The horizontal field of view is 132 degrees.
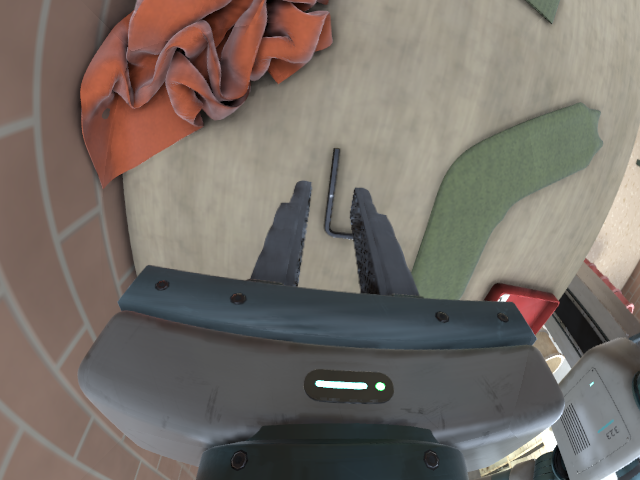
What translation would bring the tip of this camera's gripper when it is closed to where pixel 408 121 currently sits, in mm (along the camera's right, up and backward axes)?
(75, 81, -32)

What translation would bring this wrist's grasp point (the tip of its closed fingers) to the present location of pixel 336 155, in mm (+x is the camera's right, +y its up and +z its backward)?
(7, 48, -46)

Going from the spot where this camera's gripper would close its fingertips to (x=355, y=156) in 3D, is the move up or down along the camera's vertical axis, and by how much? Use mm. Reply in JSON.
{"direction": "up", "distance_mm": 49}

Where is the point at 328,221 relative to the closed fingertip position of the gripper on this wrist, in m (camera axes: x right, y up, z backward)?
(0.000, -0.011, -0.080)

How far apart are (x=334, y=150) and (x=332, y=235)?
0.295 feet

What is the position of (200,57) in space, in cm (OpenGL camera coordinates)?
(-10.3, 15.7, -18.9)

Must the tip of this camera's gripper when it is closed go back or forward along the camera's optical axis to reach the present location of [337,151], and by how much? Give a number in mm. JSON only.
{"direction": "forward", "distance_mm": 44}

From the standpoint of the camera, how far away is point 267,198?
0.281 m

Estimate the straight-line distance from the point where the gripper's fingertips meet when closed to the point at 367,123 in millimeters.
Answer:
92

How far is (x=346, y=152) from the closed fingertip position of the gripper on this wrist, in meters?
0.074

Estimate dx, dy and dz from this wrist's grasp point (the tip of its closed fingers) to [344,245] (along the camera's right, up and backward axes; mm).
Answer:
(19, -37, -101)

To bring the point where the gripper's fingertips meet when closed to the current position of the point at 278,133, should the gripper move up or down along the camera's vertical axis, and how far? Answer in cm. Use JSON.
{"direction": "up", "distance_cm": 7.0}

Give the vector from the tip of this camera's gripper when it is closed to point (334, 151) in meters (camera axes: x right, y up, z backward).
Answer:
(0.005, 0.052, -0.044)

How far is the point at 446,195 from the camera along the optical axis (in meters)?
0.268

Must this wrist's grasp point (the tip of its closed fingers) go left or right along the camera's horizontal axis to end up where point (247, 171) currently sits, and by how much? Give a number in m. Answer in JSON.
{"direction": "left", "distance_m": 0.081}

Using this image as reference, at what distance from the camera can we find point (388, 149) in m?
0.252

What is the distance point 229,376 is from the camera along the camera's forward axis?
0.051 m

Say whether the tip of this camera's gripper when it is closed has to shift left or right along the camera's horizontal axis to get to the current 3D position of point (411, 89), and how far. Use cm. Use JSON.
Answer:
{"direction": "right", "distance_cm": 7.6}

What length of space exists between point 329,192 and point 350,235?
53mm
